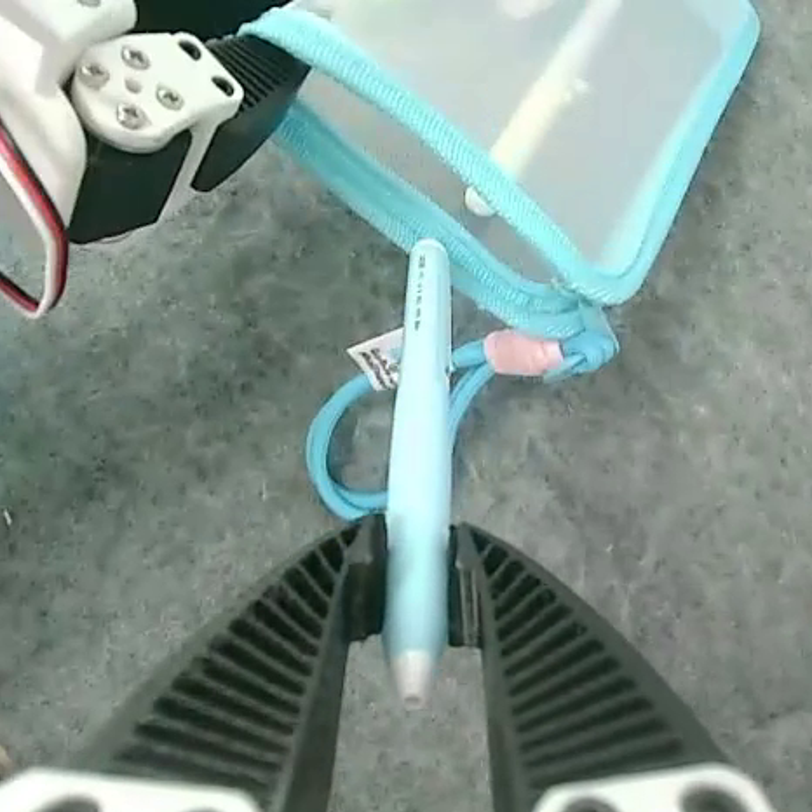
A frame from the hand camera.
In this photo, of the small tag and the slim light-blue pen, the one closer to the camera is the slim light-blue pen.
From the image, the width of the slim light-blue pen is estimated at 0.011 meters.
